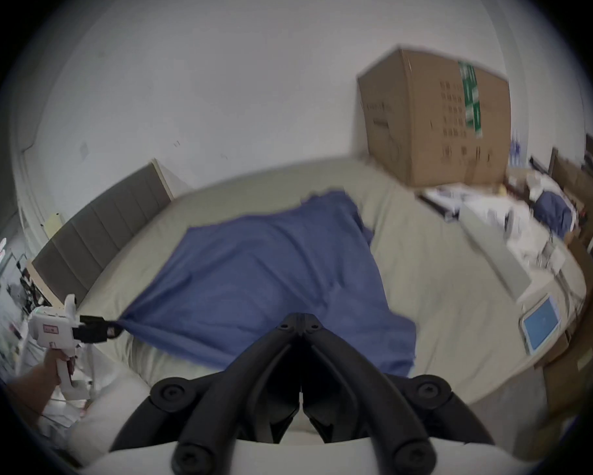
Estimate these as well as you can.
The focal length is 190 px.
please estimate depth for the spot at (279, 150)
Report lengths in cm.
107.3 centimeters.

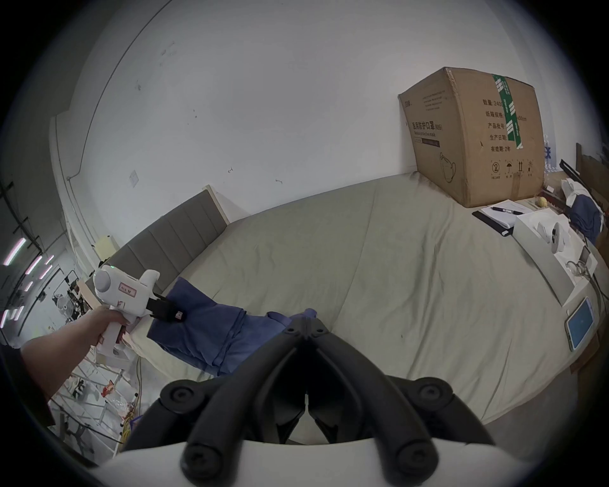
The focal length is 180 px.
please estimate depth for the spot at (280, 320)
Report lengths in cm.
36.2 centimeters.

